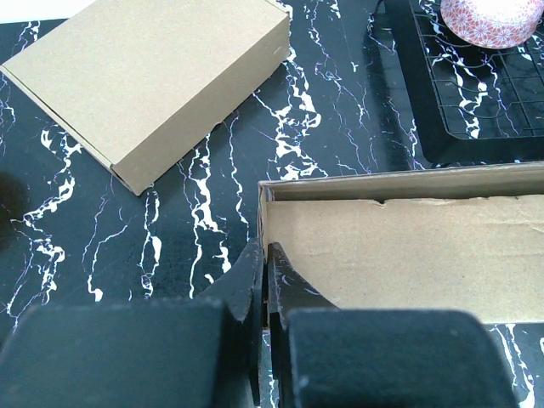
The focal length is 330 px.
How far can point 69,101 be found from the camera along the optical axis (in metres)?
0.326

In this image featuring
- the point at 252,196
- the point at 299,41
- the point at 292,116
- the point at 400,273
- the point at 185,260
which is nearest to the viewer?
the point at 400,273

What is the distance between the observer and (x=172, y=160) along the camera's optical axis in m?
0.364

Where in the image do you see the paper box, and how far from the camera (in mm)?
(408, 238), 169 mm

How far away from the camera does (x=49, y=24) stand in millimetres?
447

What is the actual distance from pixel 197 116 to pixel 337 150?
0.159 m

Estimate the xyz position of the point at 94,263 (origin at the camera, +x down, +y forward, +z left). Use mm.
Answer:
(56, 331, 180)

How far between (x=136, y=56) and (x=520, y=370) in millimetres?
480

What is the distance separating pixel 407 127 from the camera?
38.7 centimetres

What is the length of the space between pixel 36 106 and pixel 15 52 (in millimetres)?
98

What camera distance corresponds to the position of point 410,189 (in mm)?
178

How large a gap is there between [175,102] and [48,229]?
18.9 centimetres

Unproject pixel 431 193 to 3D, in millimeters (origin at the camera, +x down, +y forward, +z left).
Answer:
(-8, 181, -87)

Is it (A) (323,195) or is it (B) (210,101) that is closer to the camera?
(A) (323,195)

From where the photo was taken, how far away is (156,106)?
1.063ft

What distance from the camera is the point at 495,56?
0.424 m

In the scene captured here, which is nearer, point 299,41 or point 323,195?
point 323,195

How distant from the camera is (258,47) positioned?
36.2cm
